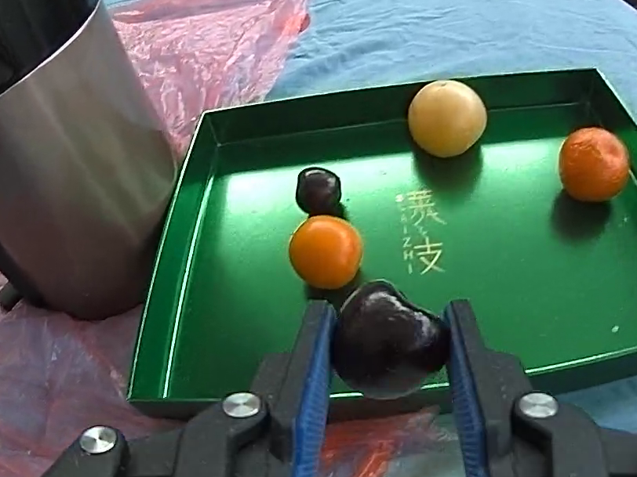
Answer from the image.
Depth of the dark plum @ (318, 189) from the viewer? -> 283 millimetres
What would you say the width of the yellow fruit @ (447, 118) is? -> 52 millimetres
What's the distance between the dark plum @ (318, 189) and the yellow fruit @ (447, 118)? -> 92 millimetres
